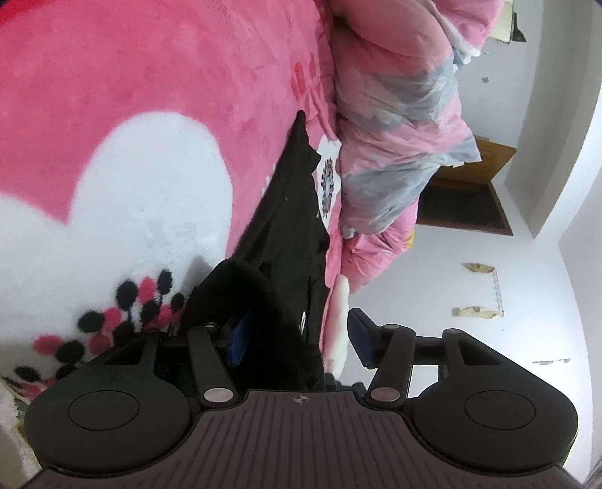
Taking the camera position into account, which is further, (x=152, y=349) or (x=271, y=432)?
(x=152, y=349)

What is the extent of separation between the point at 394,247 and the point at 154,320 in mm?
1012

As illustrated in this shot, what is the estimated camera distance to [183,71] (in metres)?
0.094

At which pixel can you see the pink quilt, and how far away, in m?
(395, 124), 0.489 m

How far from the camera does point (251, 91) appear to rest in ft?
0.534

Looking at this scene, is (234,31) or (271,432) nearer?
(271,432)

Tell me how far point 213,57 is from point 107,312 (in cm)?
12.2

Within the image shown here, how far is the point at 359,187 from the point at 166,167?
2.168ft

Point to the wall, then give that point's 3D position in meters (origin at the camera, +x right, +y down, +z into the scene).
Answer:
(489,263), at (1.552, 0.136, 1.960)

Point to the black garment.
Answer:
(297,203)

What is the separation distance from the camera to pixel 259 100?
7.01 inches

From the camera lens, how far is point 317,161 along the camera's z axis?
39.6 cm

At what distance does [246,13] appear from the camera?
5.01 inches

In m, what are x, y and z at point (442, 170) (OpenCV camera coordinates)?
(1.489, -0.822, 2.658)

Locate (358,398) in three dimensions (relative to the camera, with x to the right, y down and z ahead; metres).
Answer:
(0.014, 0.039, 0.064)

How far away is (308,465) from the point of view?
4.2cm

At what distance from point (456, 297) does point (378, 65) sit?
186.1 centimetres

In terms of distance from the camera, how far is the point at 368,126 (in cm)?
51.1

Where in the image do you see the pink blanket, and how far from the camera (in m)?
(151, 75), 0.077 m

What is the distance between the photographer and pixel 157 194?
98 millimetres

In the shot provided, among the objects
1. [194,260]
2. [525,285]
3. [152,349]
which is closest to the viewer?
[152,349]
